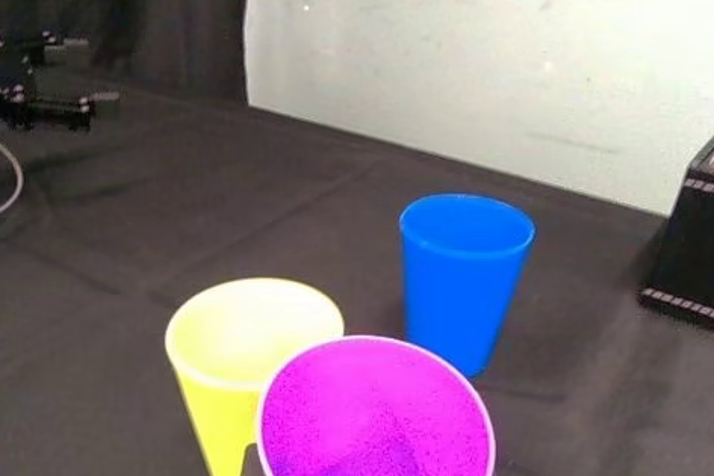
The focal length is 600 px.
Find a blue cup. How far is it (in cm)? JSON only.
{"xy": [443, 266], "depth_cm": 27.1}
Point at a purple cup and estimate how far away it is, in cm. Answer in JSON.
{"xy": [375, 440], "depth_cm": 18.3}
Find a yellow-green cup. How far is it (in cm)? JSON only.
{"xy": [238, 330], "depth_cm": 24.4}
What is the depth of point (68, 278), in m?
0.39
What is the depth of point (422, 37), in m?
0.83
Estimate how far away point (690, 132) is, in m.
0.67
